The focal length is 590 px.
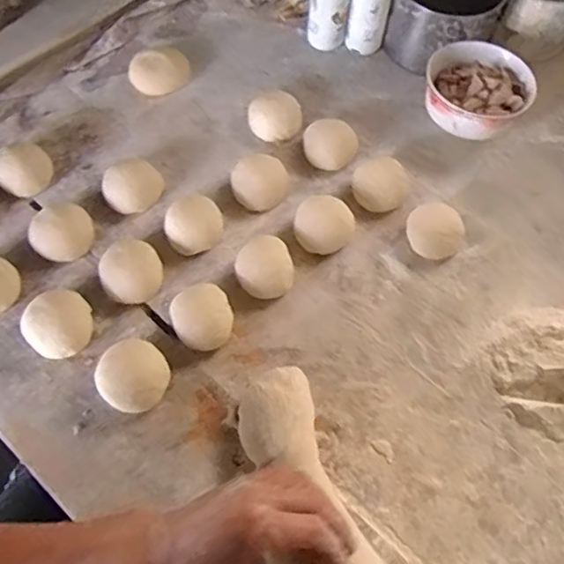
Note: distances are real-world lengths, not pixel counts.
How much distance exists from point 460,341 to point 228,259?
0.256m

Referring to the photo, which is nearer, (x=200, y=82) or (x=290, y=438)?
(x=290, y=438)

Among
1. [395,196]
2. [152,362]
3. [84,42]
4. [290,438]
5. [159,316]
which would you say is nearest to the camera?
[290,438]

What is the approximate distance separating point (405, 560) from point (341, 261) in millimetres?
294

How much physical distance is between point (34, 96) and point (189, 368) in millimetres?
414

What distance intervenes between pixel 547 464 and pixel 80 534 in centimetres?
40.5

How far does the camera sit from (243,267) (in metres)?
0.604

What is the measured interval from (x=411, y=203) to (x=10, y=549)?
506 millimetres

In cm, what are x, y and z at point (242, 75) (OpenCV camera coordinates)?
(-5.1, -27.0, 77.2)

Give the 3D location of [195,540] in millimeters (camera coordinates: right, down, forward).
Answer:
(-62, 184, 420)

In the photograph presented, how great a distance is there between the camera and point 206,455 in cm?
53.1

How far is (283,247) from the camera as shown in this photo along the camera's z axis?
618mm

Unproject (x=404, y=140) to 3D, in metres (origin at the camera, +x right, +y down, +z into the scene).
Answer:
(0.149, -0.173, 0.723)

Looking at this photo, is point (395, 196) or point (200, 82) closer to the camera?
point (395, 196)

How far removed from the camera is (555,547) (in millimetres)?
509

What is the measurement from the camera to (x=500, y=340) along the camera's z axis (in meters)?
0.590

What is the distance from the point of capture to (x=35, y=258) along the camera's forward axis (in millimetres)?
620

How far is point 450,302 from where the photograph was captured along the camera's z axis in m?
0.619

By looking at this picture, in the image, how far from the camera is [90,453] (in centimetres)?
53.1

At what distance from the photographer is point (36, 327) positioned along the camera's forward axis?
556mm

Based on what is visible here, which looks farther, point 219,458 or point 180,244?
point 180,244

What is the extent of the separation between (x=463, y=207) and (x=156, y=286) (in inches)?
14.10

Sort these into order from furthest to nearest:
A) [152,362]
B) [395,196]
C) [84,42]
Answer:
[84,42] > [395,196] > [152,362]
